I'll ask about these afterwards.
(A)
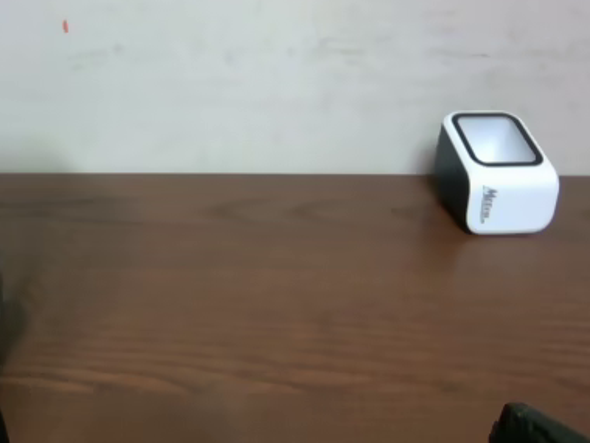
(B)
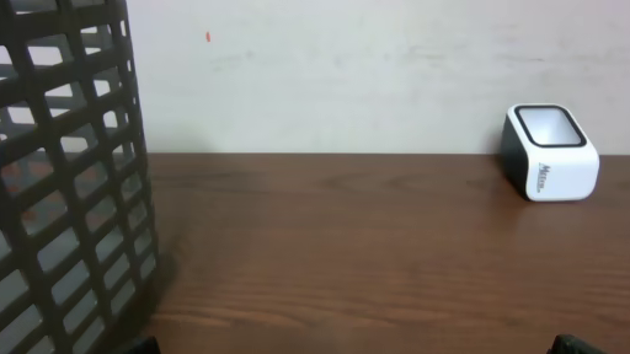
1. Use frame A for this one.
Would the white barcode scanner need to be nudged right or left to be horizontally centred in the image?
left
